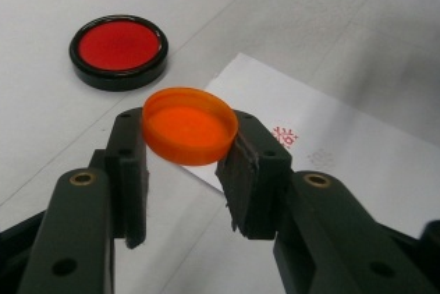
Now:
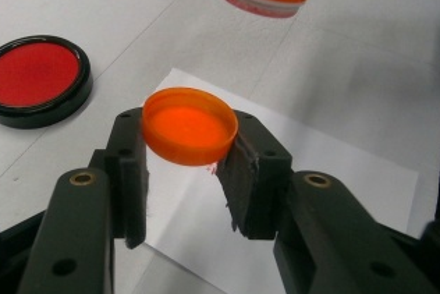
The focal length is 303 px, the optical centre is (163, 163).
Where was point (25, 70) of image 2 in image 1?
[112, 42]
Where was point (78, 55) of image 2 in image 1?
[159, 35]
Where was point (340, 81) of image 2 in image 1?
[391, 76]
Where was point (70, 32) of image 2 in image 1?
[146, 16]
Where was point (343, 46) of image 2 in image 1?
[395, 47]
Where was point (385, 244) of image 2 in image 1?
on the gripper
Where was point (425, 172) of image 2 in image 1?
out of view
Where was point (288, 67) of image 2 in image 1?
[343, 61]
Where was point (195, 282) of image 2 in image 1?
hidden
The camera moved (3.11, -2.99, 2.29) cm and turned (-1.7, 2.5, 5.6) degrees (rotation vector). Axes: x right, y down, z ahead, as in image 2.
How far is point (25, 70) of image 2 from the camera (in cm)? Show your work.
In image 1: (112, 42)
Lens distortion: small
Without the rotation = (112, 42) rotated by (1.7, -2.5, -5.6) degrees = (85, 37)
Shift in x = 85 - 25 = 60 px
Pixels from centre = 85 - 163 = -78 px
Depth = (focal length · move right - pixels from centre · move ahead) / shift = (303 · 3.11 - (-78) · 2.29) / 60 = (942.33 - (-178.62)) / 60 = 1120.95 / 60 = 18.7 cm
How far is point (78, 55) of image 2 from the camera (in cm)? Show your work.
In image 1: (159, 35)
Lens distortion: small
Without the rotation = (159, 35) rotated by (1.7, -2.5, -5.6) degrees = (133, 26)
Shift in x = 133 - 78 = 55 px
Pixels from centre = 133 - 163 = -30 px
Depth = (focal length · move right - pixels from centre · move ahead) / shift = (303 · 3.11 - (-30) · 2.29) / 55 = (942.33 - (-68.7)) / 55 = 1011.03 / 55 = 18.4 cm
